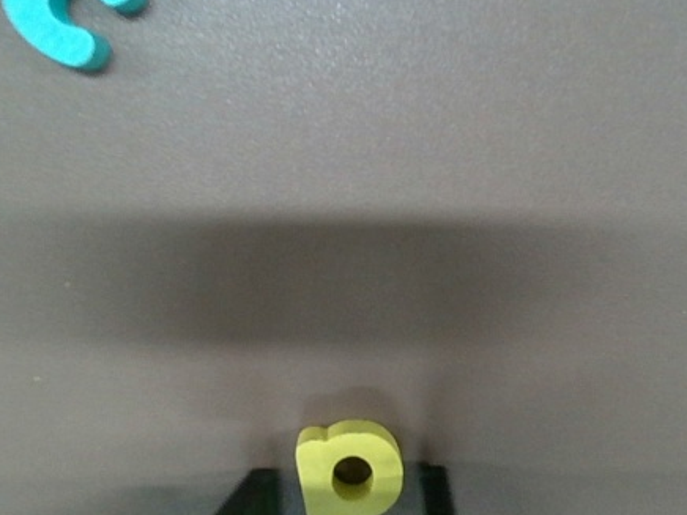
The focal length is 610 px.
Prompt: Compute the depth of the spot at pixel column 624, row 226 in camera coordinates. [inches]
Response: 5.6 inches

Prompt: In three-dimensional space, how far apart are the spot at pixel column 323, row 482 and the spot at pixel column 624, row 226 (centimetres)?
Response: 9.6 centimetres

